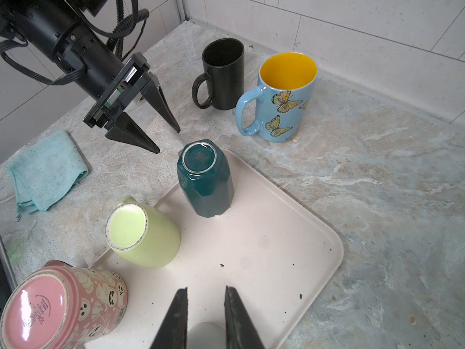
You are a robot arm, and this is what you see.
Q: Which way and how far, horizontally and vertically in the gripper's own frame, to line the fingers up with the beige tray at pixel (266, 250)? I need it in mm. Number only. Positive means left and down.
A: -98, 129
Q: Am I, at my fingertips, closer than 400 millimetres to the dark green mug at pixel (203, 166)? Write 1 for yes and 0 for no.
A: 1
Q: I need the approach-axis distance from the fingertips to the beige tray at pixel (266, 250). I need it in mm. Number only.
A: 167
